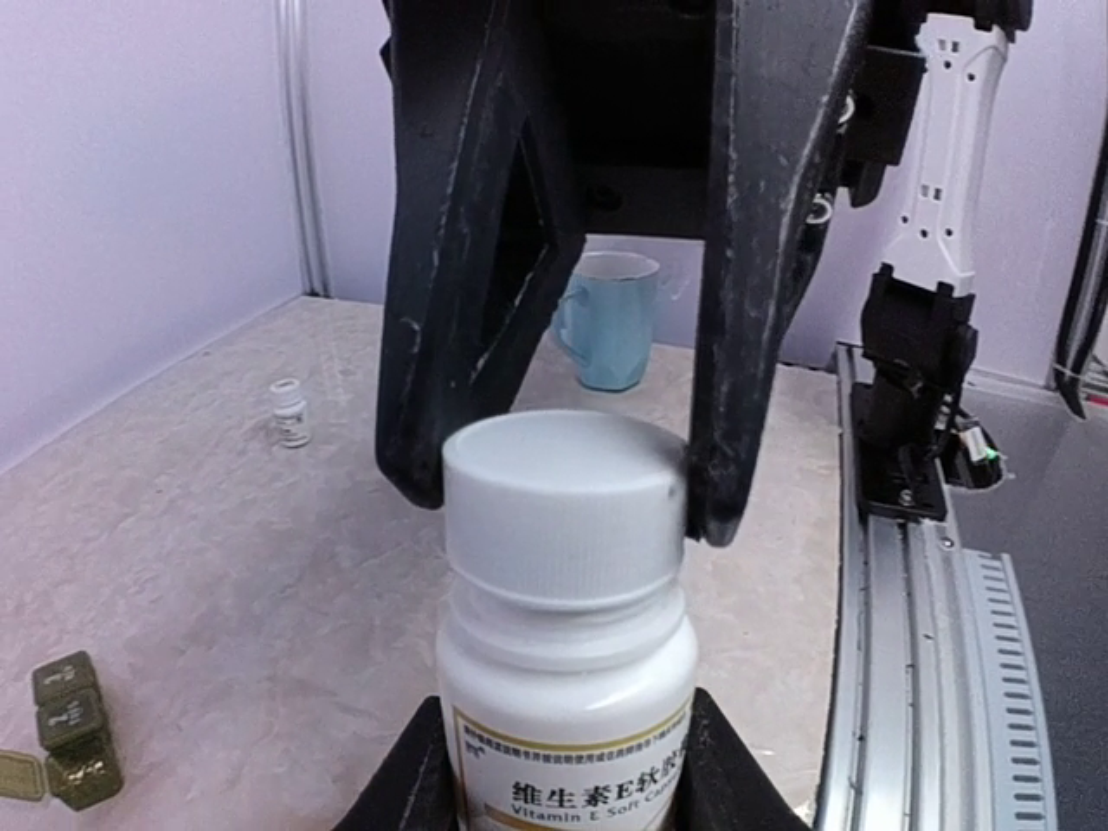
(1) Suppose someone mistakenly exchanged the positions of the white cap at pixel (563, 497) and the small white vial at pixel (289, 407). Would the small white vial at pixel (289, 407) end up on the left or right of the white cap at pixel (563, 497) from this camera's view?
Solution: Right.
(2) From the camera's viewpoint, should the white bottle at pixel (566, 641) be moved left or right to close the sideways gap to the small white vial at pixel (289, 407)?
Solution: Left.
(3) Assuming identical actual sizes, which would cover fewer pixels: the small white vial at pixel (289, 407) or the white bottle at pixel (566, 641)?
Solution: The small white vial.
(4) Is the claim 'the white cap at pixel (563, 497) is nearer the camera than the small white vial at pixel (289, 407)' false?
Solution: No.
